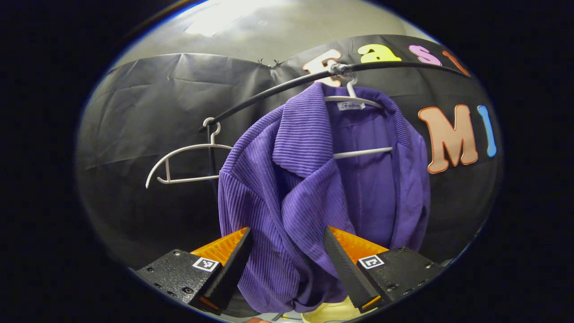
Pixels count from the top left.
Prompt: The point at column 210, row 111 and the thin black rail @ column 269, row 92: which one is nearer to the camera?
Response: the thin black rail @ column 269, row 92

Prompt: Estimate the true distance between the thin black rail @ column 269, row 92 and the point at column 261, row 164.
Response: 7.7 inches

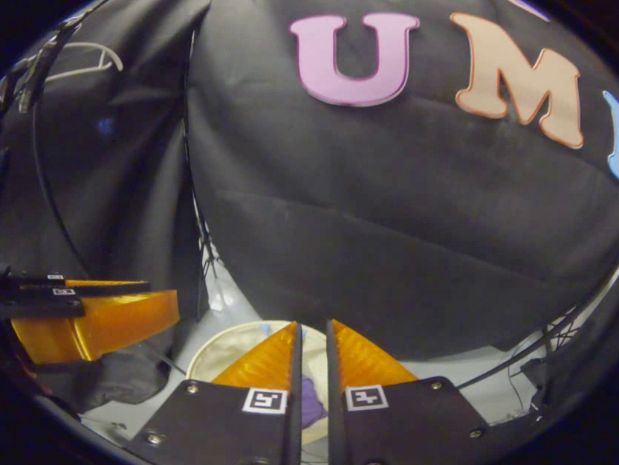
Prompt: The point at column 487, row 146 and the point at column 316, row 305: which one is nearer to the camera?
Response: the point at column 487, row 146

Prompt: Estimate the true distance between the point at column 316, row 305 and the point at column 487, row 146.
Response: 26.8 inches

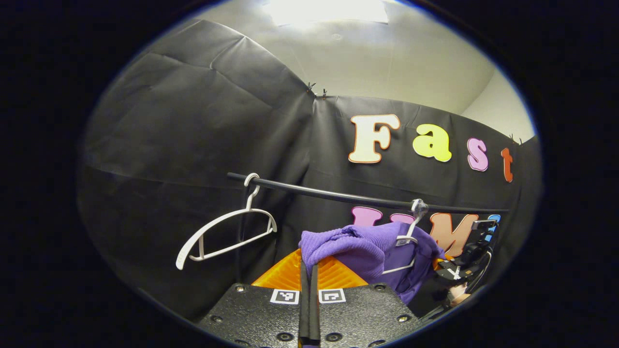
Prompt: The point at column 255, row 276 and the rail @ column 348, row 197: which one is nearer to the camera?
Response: the rail @ column 348, row 197

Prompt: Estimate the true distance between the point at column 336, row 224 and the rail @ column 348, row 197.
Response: 19.0 inches

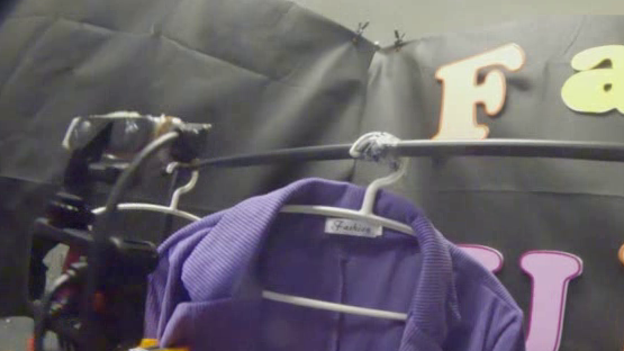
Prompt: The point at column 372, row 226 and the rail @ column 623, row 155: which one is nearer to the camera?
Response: the rail @ column 623, row 155

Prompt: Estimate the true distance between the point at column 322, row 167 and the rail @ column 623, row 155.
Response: 29.1 inches

